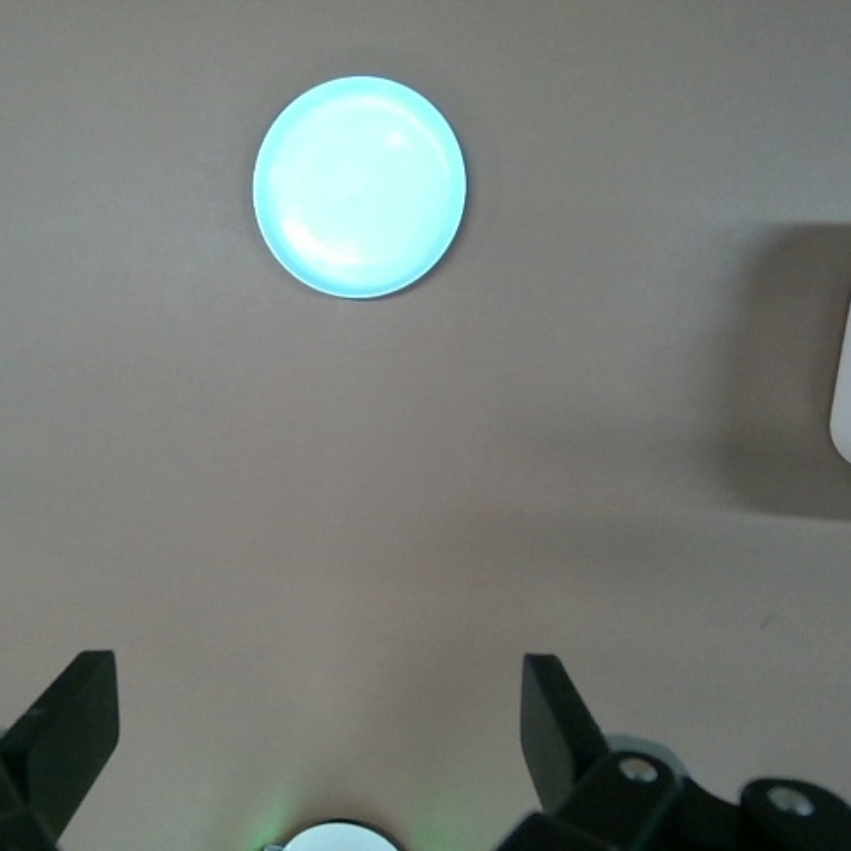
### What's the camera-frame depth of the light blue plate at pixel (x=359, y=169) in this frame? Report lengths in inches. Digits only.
23.7

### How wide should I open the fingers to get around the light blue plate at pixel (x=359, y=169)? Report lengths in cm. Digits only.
18.4

